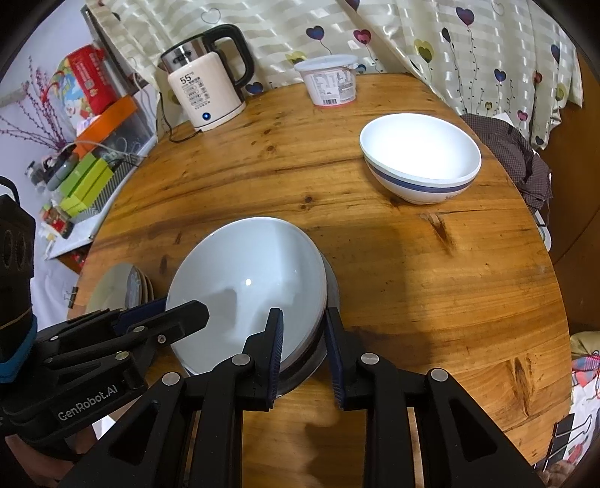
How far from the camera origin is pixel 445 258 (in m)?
0.167

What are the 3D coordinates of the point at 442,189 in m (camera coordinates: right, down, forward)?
(0.105, -0.048, 0.141)

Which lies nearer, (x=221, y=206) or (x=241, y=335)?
(x=241, y=335)

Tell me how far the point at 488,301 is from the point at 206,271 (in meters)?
0.227

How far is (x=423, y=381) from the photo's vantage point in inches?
2.53

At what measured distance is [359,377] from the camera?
0.072m

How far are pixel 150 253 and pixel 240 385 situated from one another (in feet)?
0.935

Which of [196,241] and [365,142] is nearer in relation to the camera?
[365,142]

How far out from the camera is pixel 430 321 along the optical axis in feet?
0.480

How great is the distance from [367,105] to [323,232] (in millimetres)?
293

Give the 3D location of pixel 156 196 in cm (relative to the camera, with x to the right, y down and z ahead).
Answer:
(-26.5, -10.7, 35.7)

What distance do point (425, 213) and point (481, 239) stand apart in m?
0.062

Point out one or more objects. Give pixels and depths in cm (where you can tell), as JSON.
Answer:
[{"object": "cluttered shelf", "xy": [86, 165]}, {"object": "white plastic tub", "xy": [332, 81], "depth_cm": 30.6}, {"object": "blue band", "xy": [420, 187]}, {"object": "cream electric kettle", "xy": [206, 90], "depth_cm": 37.8}]

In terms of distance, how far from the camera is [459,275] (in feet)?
0.511

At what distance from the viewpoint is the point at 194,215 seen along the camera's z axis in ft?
0.935

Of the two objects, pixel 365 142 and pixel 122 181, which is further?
pixel 122 181

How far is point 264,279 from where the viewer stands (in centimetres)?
17.6

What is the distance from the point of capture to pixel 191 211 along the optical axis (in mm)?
293
